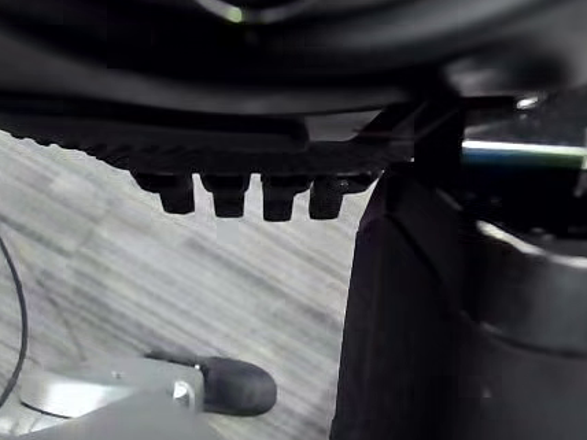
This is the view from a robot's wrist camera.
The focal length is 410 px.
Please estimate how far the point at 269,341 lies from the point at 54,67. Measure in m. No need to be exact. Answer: roughly 0.54m
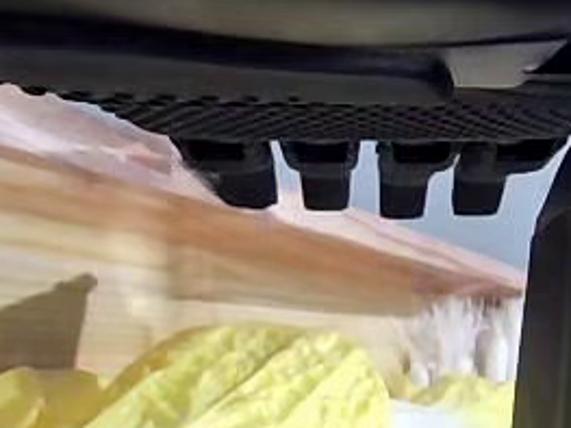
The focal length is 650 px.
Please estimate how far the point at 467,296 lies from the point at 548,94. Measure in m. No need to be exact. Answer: roughly 0.32m
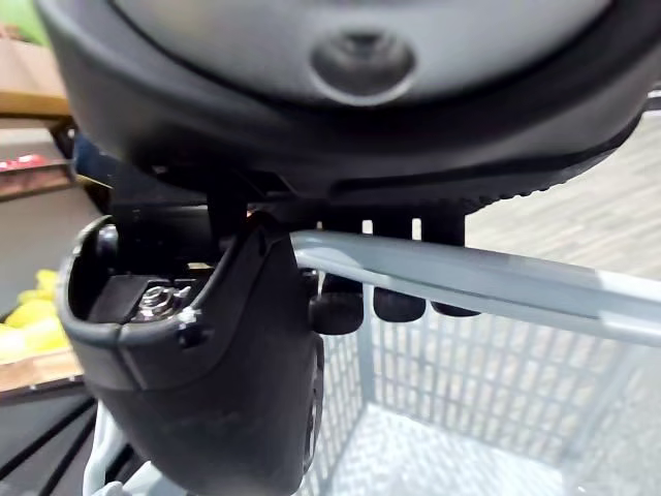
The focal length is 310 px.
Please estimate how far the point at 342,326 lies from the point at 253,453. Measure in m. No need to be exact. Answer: roughly 0.04m
